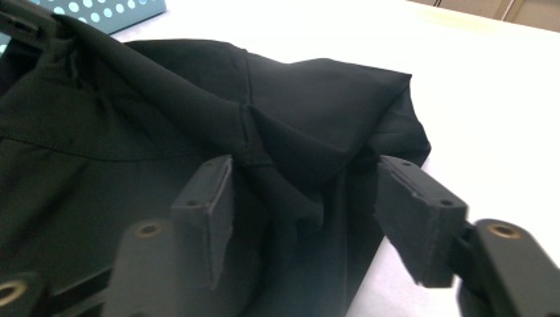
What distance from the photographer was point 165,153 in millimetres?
180

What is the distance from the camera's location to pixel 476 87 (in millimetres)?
234

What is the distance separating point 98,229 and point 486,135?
0.818 feet

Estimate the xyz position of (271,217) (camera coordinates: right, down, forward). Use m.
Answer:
(-0.004, 0.029, 0.141)

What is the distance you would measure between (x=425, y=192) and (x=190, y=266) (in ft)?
0.204

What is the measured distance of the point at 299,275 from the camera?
11.8 centimetres

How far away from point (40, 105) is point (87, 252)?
110 mm

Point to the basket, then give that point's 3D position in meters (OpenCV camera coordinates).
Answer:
(105,12), at (-0.195, -0.165, 0.319)

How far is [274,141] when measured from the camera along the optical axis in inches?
6.37

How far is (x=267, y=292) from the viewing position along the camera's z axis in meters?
0.116

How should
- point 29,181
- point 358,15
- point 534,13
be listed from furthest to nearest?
point 534,13
point 358,15
point 29,181

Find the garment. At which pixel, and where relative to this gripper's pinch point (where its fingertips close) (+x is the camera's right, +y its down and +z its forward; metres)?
(198,105), offset (-0.057, -0.041, 0.058)

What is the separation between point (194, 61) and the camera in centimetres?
23.5

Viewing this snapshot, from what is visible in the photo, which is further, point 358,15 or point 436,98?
point 358,15

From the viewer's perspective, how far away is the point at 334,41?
0.297 metres

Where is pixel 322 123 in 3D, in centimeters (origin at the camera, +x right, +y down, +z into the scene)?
(2.9, -2.4, 19.0)

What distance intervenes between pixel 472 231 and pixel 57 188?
0.645ft

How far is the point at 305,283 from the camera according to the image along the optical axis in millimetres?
115

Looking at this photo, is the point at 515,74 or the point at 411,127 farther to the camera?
the point at 515,74
